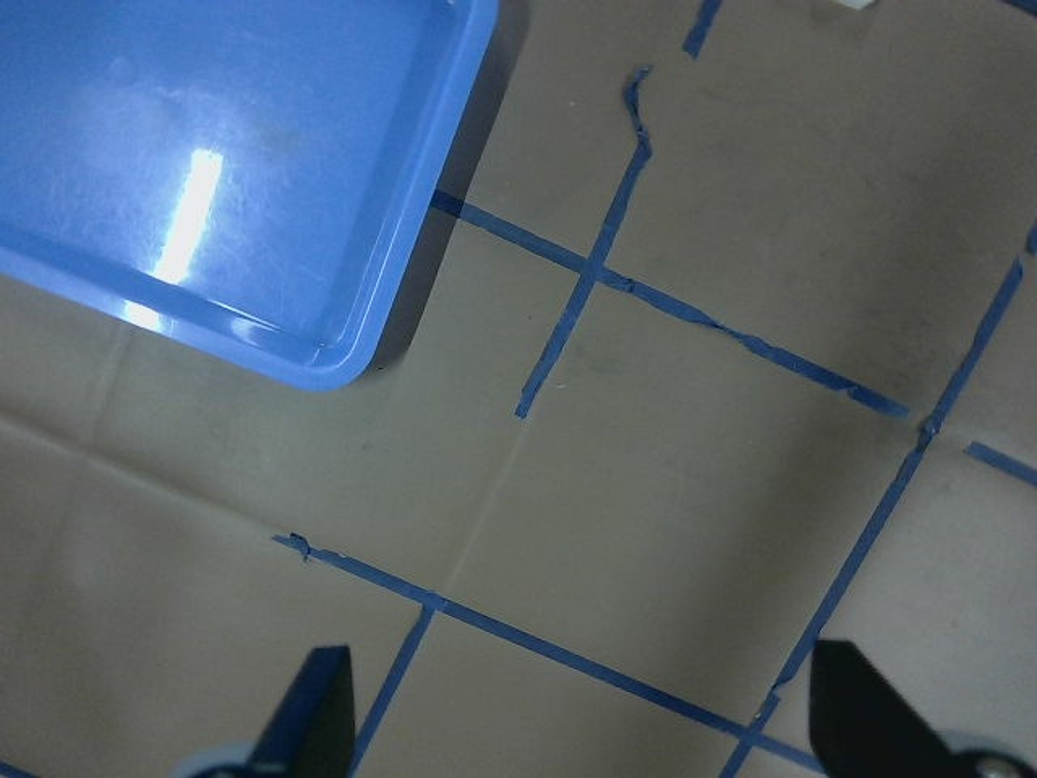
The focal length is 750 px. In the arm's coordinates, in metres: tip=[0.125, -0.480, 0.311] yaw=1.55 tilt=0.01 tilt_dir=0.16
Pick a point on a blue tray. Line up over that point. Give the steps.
Blue tray: pixel (221, 166)
Spot straight below the gripper: (541, 419)
Error right in the picture ~ -0.188 m
Error up in the picture ~ 0.157 m
Picture right, in the arm's axes = (cos(yaw), sin(yaw)) = (cos(1.55), sin(1.55)) = (0.021, 1.000)
Picture up, in the arm's axes = (-sin(yaw), cos(yaw)) = (-1.000, 0.021)
Move = error right * picture right + error up * picture up = -0.188 * (0.021, 1.000) + 0.157 * (-1.000, 0.021) = (-0.161, -0.185) m
Goal = tip + move = (0.125, -0.480) + (-0.161, -0.185) = (-0.036, -0.665) m
Distance to move = sqrt((-0.161)**2 + (-0.185)**2) = 0.245 m
Lined up before moving (within 0.02 m)? 0.245 >= 0.02, so no
